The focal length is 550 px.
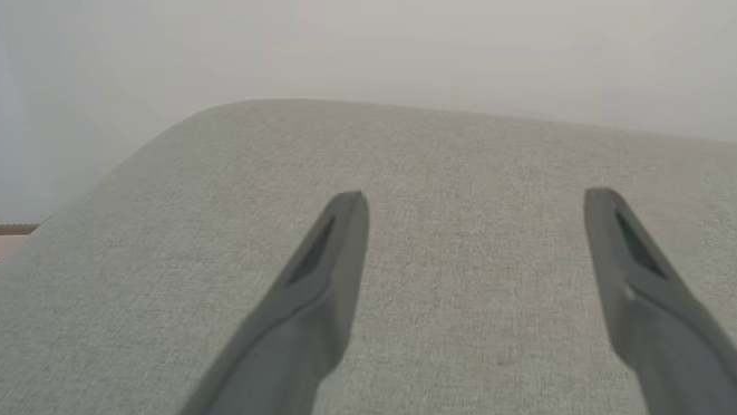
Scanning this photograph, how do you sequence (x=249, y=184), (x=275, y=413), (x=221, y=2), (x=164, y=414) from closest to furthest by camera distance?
(x=275, y=413) → (x=164, y=414) → (x=249, y=184) → (x=221, y=2)

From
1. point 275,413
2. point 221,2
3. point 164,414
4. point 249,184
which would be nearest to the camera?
point 275,413

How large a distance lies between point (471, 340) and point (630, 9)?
1.675 ft

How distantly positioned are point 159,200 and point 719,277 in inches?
14.12

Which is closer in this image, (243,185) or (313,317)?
(313,317)

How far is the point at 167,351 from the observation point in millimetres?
298

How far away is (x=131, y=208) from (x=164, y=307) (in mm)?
107

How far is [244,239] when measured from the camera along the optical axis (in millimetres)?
358

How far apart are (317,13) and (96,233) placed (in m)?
0.41

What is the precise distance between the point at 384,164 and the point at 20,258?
0.738 ft

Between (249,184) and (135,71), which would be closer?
(249,184)

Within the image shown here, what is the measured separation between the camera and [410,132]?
0.45m

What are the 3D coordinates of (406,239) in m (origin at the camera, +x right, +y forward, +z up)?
(0.023, 0.337, -0.019)

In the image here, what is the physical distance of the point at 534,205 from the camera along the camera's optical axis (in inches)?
13.71

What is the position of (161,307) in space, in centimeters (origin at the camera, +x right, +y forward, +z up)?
(-10.6, 32.2, -5.0)

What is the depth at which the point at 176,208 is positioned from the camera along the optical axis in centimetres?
39.6

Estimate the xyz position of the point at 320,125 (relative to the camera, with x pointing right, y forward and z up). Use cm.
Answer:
(-4.0, 47.2, 7.0)

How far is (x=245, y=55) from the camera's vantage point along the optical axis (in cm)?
75.1

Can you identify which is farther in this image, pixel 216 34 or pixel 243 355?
pixel 216 34

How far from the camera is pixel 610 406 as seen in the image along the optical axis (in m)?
0.24

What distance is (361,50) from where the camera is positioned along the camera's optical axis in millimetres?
706

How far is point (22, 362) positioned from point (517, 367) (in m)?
0.24

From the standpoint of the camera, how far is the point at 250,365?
0.08m
